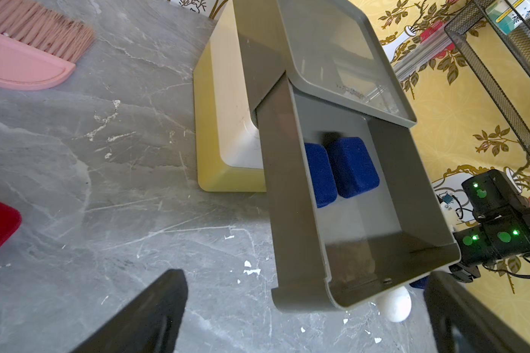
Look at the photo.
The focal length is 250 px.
The estimated depth of the pink brush from the camera is 265 mm.
Measured against the claw, the pink brush lies left.
In this camera frame, the fingers aim at the pink brush once they move up.
